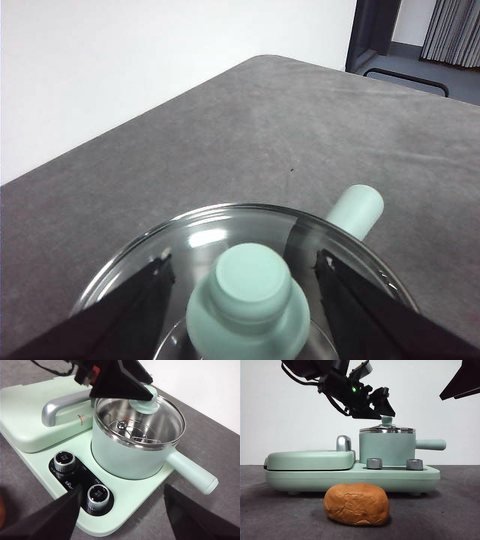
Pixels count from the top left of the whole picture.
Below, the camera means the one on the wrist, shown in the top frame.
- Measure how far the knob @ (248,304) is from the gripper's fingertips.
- Approx. 0.6 in.
